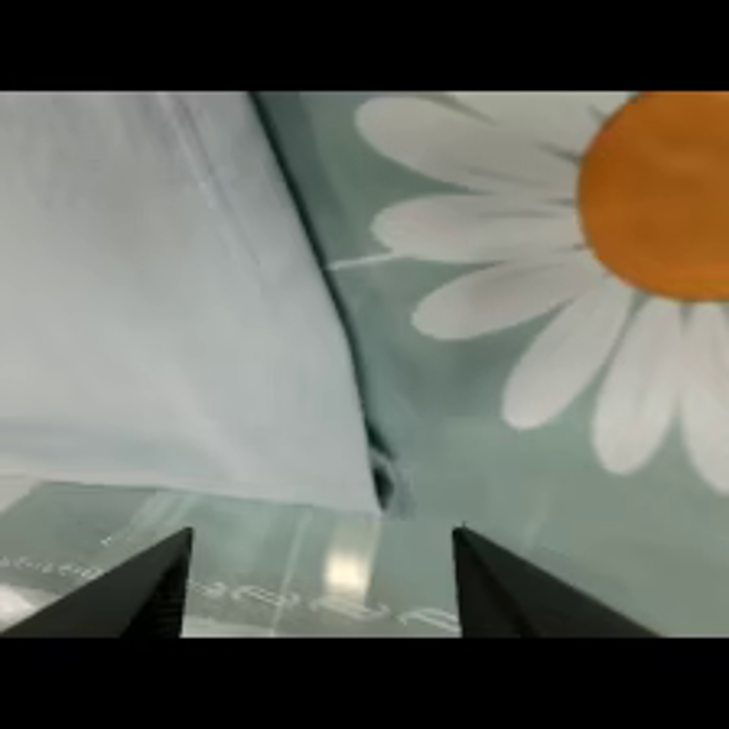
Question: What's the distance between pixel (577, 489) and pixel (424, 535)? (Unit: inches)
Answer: 2.2

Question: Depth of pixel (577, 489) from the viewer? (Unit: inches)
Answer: 7.7

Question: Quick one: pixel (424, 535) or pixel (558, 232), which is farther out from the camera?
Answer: pixel (424, 535)

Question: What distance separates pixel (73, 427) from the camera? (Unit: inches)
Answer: 11.0

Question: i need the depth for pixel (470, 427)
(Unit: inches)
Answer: 7.7

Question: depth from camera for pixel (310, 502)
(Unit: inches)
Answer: 9.7

